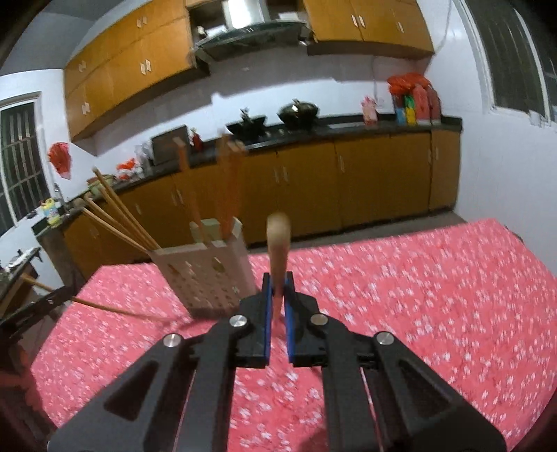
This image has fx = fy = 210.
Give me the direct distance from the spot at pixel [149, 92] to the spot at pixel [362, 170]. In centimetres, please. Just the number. 188
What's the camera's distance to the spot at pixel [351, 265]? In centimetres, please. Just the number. 38
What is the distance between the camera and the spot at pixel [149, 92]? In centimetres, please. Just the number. 135
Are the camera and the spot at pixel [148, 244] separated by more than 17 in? no
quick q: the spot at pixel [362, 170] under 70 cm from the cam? no
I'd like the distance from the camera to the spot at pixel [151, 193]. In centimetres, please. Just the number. 141
